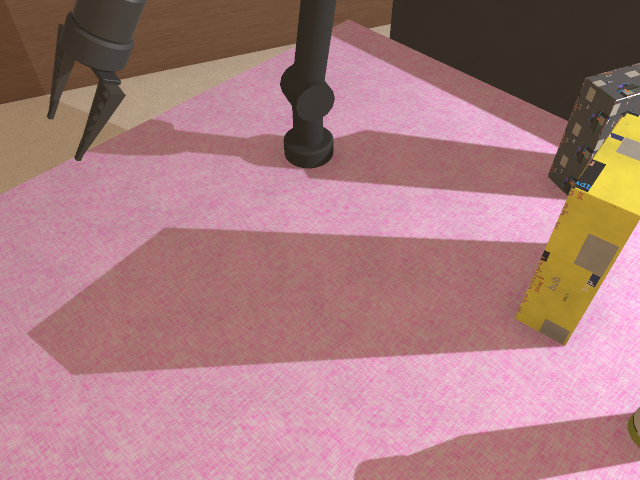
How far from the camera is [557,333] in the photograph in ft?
2.263

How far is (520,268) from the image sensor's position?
0.778m

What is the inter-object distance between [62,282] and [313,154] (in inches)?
16.25

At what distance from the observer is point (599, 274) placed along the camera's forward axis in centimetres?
59.6

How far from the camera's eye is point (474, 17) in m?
1.218

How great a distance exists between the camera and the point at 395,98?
1.053 m

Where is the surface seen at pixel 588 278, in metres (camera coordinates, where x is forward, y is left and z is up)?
(0.608, -0.290, -0.042)

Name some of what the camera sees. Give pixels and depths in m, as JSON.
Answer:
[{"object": "box", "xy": [587, 235], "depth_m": 0.576}]

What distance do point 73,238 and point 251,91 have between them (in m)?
0.440

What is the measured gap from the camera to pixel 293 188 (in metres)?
0.891

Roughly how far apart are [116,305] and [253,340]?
19.3 centimetres

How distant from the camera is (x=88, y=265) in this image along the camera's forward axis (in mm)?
790

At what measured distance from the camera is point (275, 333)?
2.337 ft

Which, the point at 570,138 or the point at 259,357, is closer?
the point at 259,357

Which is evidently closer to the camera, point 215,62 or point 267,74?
point 267,74

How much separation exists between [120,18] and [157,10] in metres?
2.112

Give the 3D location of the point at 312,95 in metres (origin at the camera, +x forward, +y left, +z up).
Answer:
(0.824, 0.011, 0.211)

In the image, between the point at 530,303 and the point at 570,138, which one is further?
the point at 570,138
